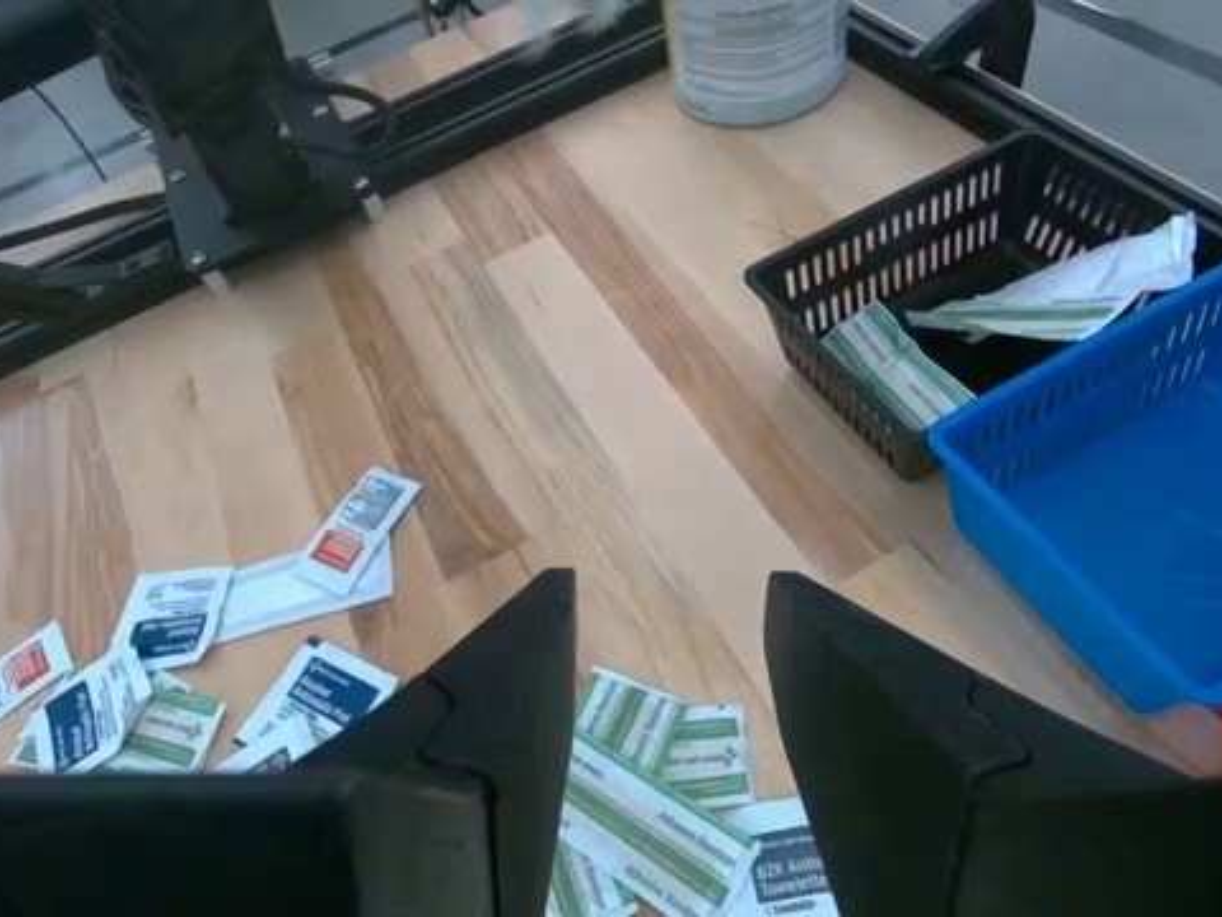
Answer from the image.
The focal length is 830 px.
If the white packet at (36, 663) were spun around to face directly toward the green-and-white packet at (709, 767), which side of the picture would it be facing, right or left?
right
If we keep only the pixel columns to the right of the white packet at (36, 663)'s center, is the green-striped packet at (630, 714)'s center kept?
yes
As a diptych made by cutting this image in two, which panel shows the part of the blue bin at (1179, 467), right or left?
right
